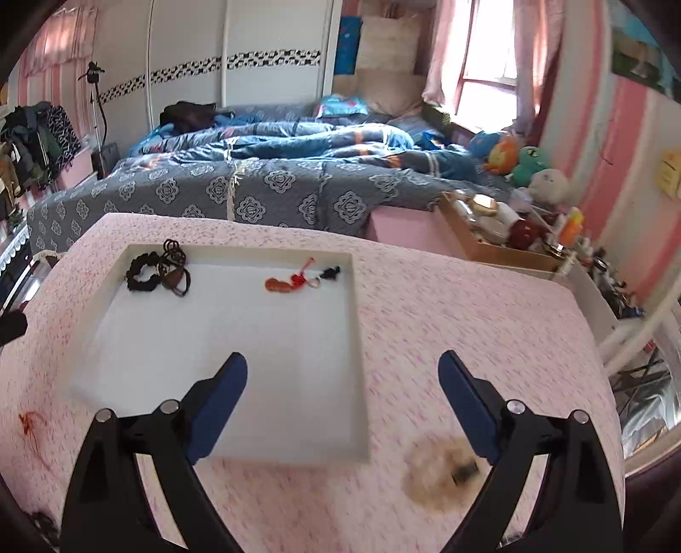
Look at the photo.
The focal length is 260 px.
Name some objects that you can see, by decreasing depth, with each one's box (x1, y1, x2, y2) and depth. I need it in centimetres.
blue blanket: [120, 122, 478, 183]; 119.1 cm
orange plush toy: [483, 135, 520, 175]; 94.7 cm
green plush toy: [510, 146, 549, 188]; 79.5 cm
white plush toy: [528, 169, 570, 205]; 68.8 cm
pink box: [365, 206, 466, 259]; 62.5 cm
cardboard box: [436, 192, 563, 272]; 48.0 cm
white tray: [64, 245, 369, 464]; 21.9 cm

